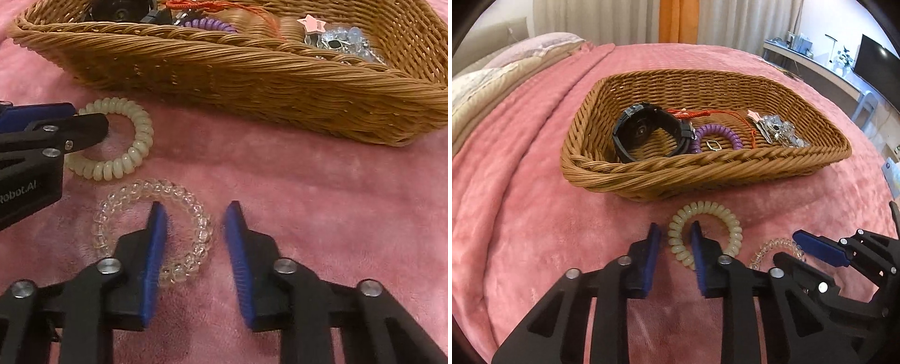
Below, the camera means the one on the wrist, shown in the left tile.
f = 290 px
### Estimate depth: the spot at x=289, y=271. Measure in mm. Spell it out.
eighty-two millimetres

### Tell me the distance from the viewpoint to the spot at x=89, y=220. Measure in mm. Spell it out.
one hundred twenty-five millimetres

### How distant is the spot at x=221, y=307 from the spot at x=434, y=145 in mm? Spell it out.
one hundred fifty-nine millimetres

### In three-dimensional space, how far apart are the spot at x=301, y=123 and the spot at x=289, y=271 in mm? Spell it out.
ninety-four millimetres

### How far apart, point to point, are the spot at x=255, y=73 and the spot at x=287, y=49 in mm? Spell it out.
sixteen millimetres

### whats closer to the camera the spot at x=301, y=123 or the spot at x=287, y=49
the spot at x=287, y=49

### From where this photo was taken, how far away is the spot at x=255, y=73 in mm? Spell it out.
one hundred six millimetres

